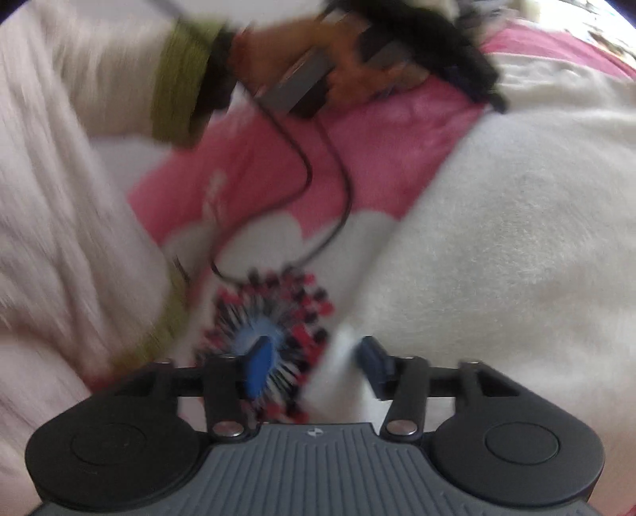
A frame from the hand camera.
Query: I'm checking: the spot at pixel 439,408 further than 7 centimetres from the camera? (Y/N)
Result: Y
Query: I'm checking: the spot at pixel 287,68 further than 10 centimetres from the camera? (Y/N)
Result: Y
Query: I'm checking: the spot at pixel 300,138 further than 22 centimetres from the camera? (Y/N)
Result: Y
Query: I'm checking: the spot at pixel 372,184 further than 10 centimetres from the camera? (Y/N)
Result: Y
Query: I'm checking: the spot at pixel 424,264 further than 30 centimetres from the camera? (Y/N)
Result: N
Query: I'm checking: the spot at pixel 290,327 further than 10 centimetres from the camera? (Y/N)
Result: Y
Query: What's the depth of the spot at pixel 417,343 in this frame? Don't use digits.
Result: sixteen centimetres
